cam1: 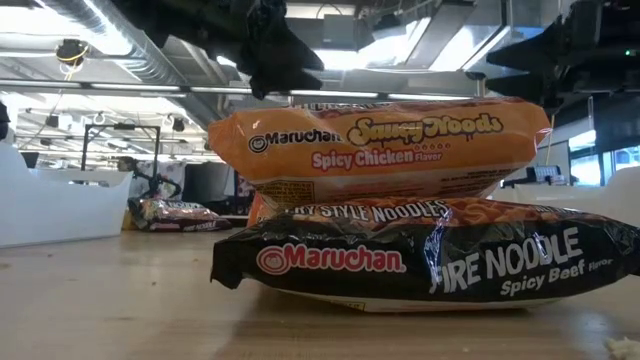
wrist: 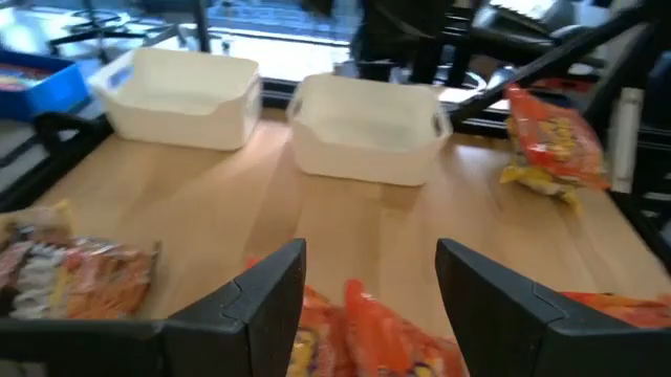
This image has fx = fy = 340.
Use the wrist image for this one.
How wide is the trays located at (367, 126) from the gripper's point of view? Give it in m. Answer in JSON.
{"result_m": 0.187}
